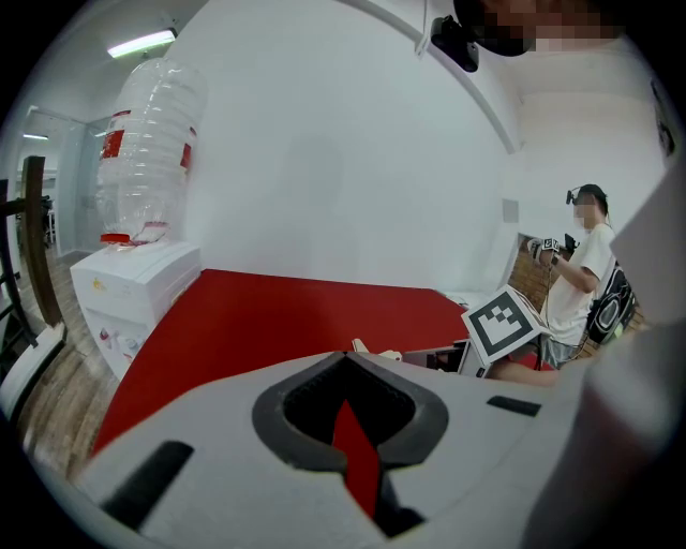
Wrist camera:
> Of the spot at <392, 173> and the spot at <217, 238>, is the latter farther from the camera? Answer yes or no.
no
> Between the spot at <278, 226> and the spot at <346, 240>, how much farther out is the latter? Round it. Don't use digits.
eleven centimetres
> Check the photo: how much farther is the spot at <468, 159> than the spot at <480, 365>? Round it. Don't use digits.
sixty-two centimetres
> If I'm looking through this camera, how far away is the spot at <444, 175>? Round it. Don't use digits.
seventy-one centimetres
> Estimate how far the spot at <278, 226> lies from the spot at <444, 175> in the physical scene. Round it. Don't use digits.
eighty-seven centimetres
